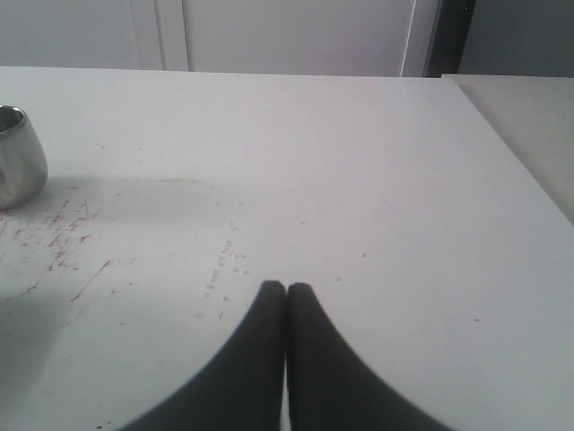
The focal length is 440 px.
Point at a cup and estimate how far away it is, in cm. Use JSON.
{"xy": [19, 157], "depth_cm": 38.4}
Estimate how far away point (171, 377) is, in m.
0.276
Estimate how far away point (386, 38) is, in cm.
112.5
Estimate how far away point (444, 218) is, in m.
0.411
